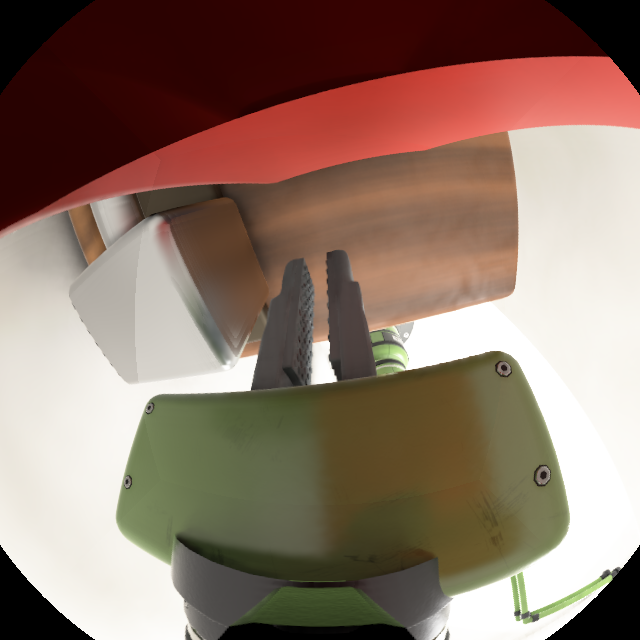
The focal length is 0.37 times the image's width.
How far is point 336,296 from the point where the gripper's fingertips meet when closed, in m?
0.059

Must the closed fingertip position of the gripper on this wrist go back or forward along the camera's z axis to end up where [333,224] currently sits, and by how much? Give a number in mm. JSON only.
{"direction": "forward", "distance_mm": 18}

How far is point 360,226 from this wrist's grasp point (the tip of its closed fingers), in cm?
4.5

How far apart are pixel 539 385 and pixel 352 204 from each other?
96.29 inches

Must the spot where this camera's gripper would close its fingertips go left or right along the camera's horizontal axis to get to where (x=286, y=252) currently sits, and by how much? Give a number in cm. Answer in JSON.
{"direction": "left", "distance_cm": 2.5}

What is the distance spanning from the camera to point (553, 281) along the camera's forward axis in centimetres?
32.2

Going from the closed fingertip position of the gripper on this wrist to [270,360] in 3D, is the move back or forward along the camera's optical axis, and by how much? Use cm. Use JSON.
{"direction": "back", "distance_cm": 6.6}

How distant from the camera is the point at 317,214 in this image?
0.156 m

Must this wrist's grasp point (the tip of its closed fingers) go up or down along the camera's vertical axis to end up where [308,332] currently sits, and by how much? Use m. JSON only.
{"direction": "down", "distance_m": 0.044}

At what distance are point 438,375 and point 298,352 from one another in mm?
50

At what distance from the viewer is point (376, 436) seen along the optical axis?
0.126 ft

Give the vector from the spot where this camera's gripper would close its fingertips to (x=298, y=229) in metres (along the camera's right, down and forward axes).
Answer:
(-0.016, -0.027, 0.021)

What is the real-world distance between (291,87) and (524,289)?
2.147ft

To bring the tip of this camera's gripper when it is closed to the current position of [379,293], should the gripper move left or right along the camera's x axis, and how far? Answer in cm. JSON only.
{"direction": "right", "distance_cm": 4.8}

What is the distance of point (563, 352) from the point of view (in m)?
0.314

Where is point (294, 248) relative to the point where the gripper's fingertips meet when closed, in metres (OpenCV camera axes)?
(-0.019, -0.015, 0.029)

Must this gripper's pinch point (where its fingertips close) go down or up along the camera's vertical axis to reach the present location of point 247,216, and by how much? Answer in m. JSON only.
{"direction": "up", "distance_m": 0.038}

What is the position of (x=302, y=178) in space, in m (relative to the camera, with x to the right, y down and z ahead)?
(-0.012, -0.097, 0.142)

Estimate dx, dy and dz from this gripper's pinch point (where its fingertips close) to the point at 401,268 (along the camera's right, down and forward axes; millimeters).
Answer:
(64, -2, 34)

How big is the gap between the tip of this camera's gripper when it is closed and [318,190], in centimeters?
5.1
